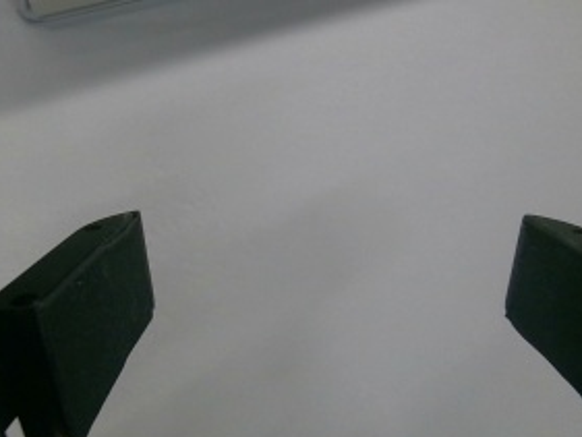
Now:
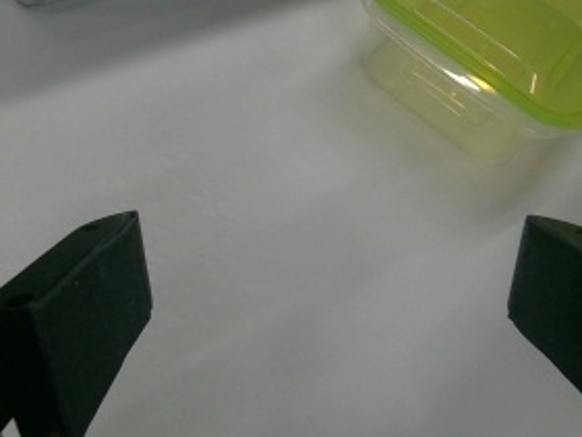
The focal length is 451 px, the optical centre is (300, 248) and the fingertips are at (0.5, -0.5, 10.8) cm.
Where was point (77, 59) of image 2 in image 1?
[79, 73]
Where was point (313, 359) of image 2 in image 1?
[305, 361]
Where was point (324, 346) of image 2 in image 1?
[315, 349]
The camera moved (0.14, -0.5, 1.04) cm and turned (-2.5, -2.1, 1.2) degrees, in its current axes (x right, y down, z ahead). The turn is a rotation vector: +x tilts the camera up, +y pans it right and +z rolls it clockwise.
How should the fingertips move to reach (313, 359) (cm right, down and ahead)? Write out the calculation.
In image 1: (305, 361)
Lens distortion: small
With the camera's turn undone = (305, 361) rotated by (2.5, 2.1, -1.2) degrees = (324, 340)
Shift in y = 340 - 359 = -19 px
Pixels from centre = 340 - 248 = 92 px
Depth = (focal length * move down - pixels from centre * move ahead) / shift = (451 * (-0.5) - 92 * 1.04) / (-19) = (-225.5 - 95.68) / (-19) = -321.18 / (-19) = 16.9 cm
Right of the camera = (x - centre x) * depth / focal length = (313 - 300) * 16.9 / 451 = 0.5 cm
Down from the camera = (y - centre y) * depth / focal length = (359 - 248) * 16.9 / 451 = 4.2 cm
Offset = (right, down, depth) - fingertips = (0.5, 4.2, 16.9) - (0.5, -0.5, 10.8) = (0.0, 4.7, 6.1) cm
Between the fingers? no
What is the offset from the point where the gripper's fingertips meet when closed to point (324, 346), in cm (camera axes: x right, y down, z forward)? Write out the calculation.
In image 1: (315, 349)
Lens distortion: small
With the camera's turn undone = (315, 349) rotated by (2.5, 2.1, -1.2) degrees = (333, 328)
Shift in y = 328 - 346 = -18 px
Pixels from centre = 328 - 248 = 80 px
Depth = (focal length * move down - pixels from centre * move ahead) / shift = (451 * (-0.5) - 80 * 1.04) / (-18) = (-225.5 - 83.2) / (-18) = -308.7 / (-18) = 17.1 cm
Right of the camera = (x - centre x) * depth / focal length = (324 - 300) * 17.1 / 451 = 0.9 cm
Down from the camera = (y - centre y) * depth / focal length = (346 - 248) * 17.1 / 451 = 3.7 cm
Offset = (right, down, depth) - fingertips = (0.9, 3.7, 17.1) - (0.5, -0.5, 10.8) = (0.4, 4.2, 6.3) cm
Between the fingers? no
